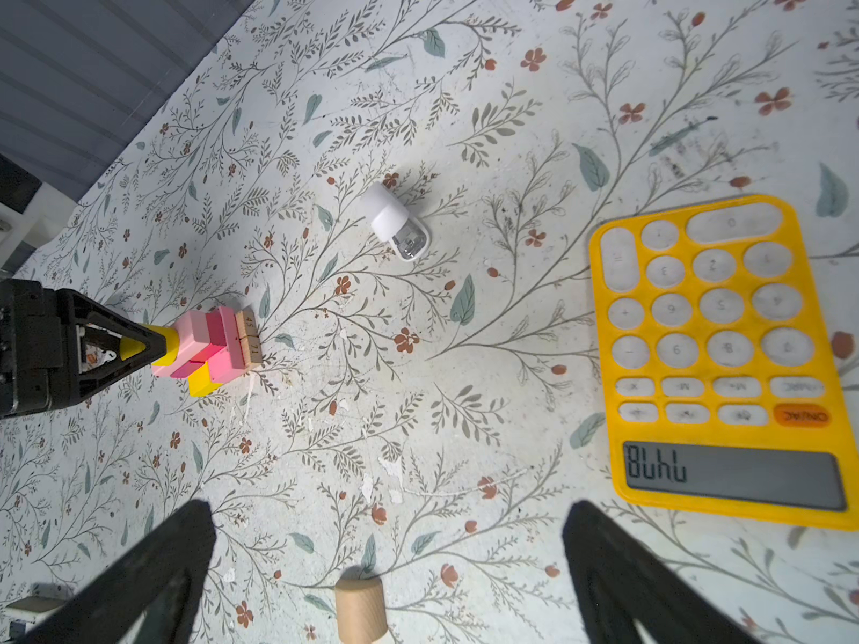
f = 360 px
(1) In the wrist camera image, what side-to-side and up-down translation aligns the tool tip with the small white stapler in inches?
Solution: 0.2 inches right, then 1.2 inches up.
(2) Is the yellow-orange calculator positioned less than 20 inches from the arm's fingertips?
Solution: Yep.
